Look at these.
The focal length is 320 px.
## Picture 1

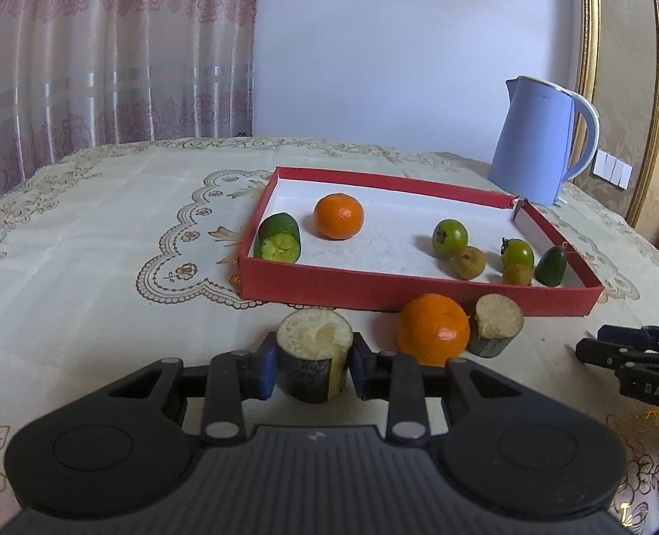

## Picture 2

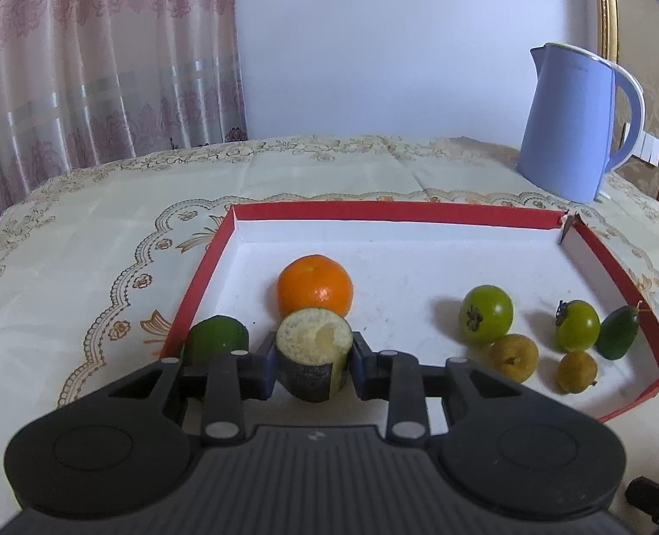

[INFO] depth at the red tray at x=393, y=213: 24.8 centimeters
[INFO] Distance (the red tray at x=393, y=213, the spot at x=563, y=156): 33.0 centimeters
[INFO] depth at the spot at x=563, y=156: 35.0 centimeters
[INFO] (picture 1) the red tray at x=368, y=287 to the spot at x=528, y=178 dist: 48.0 centimeters
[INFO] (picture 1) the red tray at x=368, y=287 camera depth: 19.9 centimeters
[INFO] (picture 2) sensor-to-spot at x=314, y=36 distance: 87.4 centimeters
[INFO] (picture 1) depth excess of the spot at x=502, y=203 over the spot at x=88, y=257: 14.4 centimeters
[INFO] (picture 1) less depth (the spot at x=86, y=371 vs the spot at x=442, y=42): The spot at x=86, y=371
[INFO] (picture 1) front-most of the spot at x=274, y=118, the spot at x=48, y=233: The spot at x=48, y=233
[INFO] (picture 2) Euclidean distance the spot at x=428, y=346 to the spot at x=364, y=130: 101.8 centimeters
